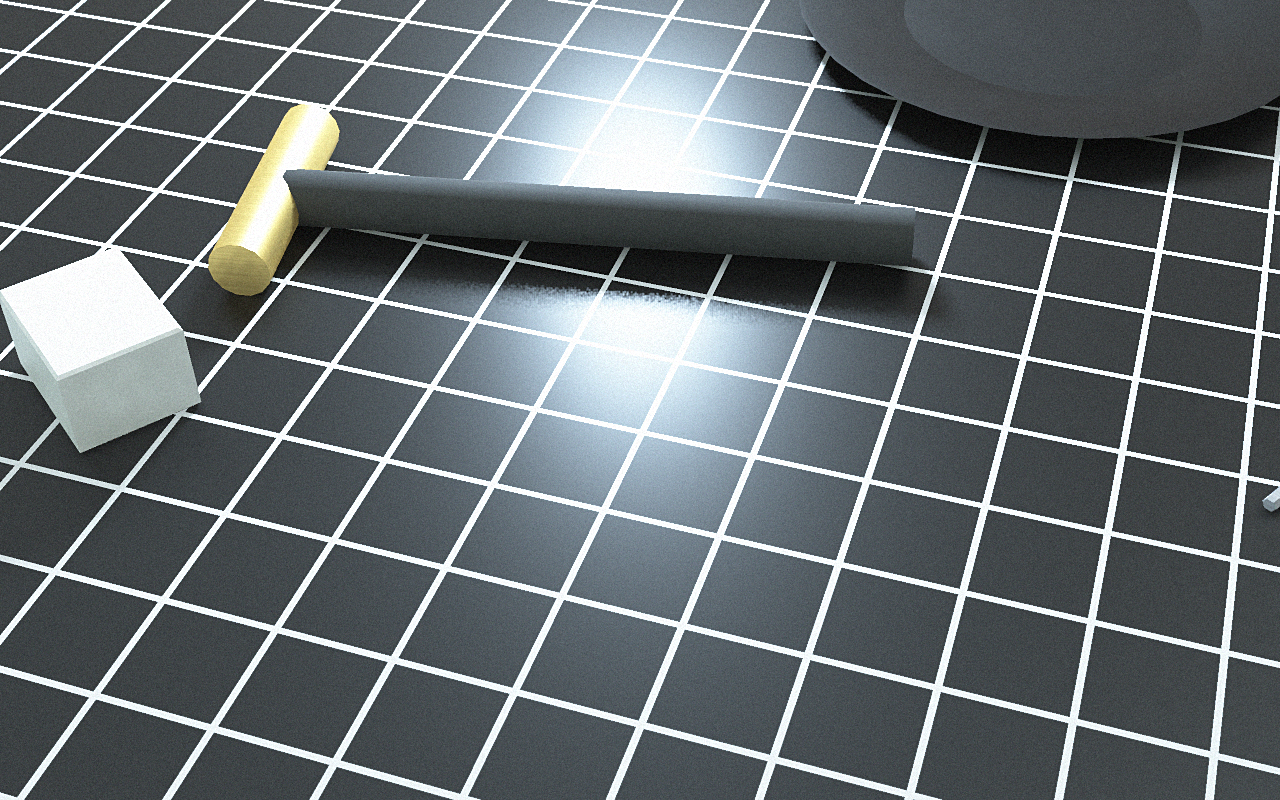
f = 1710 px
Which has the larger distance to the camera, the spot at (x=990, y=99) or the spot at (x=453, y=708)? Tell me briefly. Probably the spot at (x=990, y=99).
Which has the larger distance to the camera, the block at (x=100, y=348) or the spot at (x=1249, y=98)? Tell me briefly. Probably the spot at (x=1249, y=98).
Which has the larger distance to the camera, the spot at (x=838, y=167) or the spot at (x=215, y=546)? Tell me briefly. Probably the spot at (x=838, y=167).
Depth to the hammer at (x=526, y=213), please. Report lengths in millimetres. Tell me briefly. I'd estimate 734 millimeters.
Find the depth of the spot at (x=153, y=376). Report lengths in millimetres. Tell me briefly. I'd estimate 654 millimeters.
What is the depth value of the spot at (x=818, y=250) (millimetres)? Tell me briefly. 724 millimeters.
